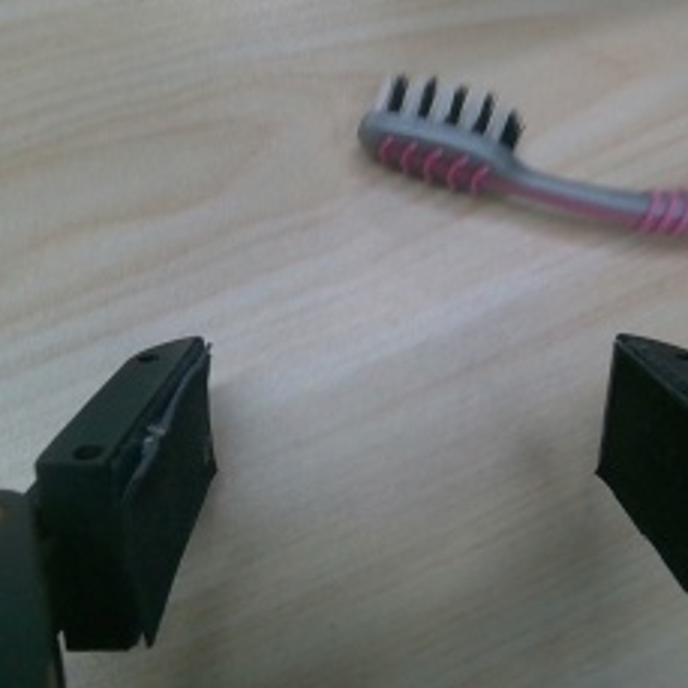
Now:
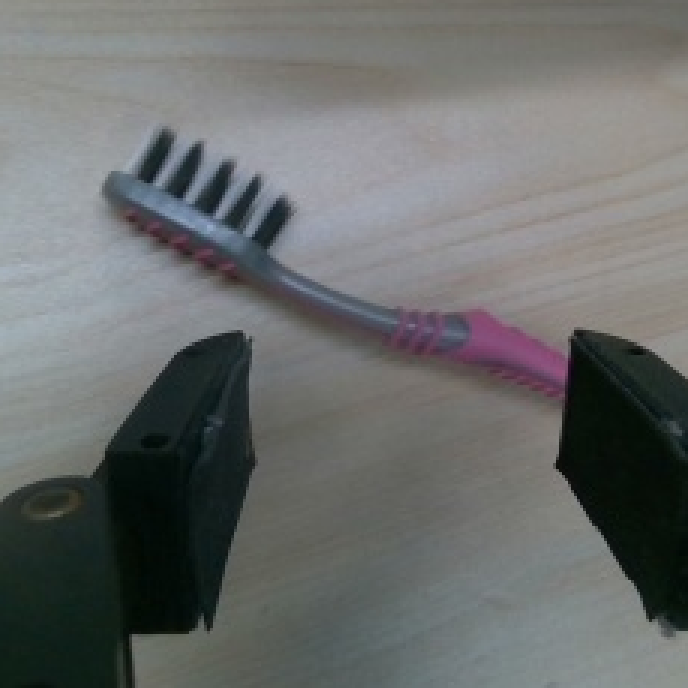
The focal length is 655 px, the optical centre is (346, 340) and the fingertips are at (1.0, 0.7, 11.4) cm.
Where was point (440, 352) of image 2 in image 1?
out of view
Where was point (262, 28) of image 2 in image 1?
[451, 3]
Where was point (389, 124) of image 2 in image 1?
[578, 56]
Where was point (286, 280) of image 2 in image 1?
[534, 182]
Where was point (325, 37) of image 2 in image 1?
out of view
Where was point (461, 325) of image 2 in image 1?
out of view
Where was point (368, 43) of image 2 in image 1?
out of view
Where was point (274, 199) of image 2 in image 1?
[508, 111]
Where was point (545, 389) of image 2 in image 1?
out of view
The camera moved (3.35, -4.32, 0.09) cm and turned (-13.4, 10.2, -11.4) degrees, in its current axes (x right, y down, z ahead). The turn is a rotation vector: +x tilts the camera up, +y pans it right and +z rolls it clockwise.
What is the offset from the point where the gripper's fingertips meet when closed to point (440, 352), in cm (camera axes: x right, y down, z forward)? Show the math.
Match in image 1: out of view, so can't triangulate
Depth by eye ≈ 13.0 cm
Right of the camera = (x - centre x) * depth / focal length = (440 - 346) * 13.0 / 655 = 1.9 cm
Down from the camera = (y - centre y) * depth / focal length = (352 - 340) * 13.0 / 655 = 0.2 cm
Offset = (right, down, depth) - fingertips = (1.9, 0.2, 13.0) - (1.0, 0.7, 11.4) = (0.9, -0.5, 1.6) cm
Is that point where the fingertips would close? no
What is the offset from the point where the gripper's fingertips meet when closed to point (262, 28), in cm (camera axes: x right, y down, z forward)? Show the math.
Match in image 1: (451, 3)
Lens distortion: small
Corrected for the turn = (451, 3) rotated by (13.4, -10.2, 11.4) degrees = (431, -188)
Shift in y = -188 - 28 = -216 px
Pixels from centre = -188 - 340 = -528 px
Depth = (focal length * move down - pixels from centre * move ahead) / shift = (655 * (-4.32) - (-528) * 0.09) / (-216) = (-2829.6 - (-47.52)) / (-216) = -2782.08 / (-216) = 12.9 cm
Right of the camera = (x - centre x) * depth / focal length = (262 - 346) * 12.9 / 655 = -1.7 cm
Down from the camera = (y - centre y) * depth / focal length = (28 - 340) * 12.9 / 655 = -6.1 cm
Offset = (right, down, depth) - fingertips = (-1.7, -6.1, 12.9) - (1.0, 0.7, 11.4) = (-2.7, -6.8, 1.5) cm
Is that point where the fingertips would close? no
